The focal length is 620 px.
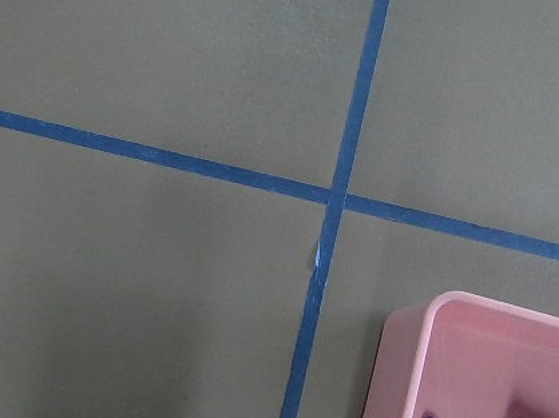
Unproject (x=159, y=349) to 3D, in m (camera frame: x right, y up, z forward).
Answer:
(-0.073, -0.086, 0.374)

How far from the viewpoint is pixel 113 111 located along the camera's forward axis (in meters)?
0.39

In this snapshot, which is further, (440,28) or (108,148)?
(440,28)

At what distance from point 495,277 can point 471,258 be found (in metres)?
0.02

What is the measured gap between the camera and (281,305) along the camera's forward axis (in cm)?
38.3

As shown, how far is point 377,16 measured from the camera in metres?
0.41

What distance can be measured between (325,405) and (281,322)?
0.06 meters

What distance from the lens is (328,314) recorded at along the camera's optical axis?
0.39 metres

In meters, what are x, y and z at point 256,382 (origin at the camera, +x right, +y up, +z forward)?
(-0.014, -0.106, 0.376)

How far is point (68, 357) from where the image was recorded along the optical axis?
36.8 centimetres

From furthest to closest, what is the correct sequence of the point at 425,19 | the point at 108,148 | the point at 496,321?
the point at 425,19 > the point at 108,148 > the point at 496,321

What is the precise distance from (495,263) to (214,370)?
0.19m

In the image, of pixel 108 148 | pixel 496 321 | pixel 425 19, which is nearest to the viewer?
pixel 496 321

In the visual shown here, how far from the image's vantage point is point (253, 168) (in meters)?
0.39

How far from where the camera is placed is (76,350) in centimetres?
36.9

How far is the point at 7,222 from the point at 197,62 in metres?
0.16

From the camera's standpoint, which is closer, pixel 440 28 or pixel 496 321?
pixel 496 321

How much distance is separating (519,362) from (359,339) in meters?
0.10

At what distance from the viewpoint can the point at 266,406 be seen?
375 mm

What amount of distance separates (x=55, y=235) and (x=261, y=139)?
143 mm

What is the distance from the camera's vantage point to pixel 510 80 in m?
0.41

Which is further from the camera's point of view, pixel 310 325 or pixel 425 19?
pixel 425 19

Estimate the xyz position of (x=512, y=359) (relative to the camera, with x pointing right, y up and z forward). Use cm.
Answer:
(14.2, -9.2, 38.9)
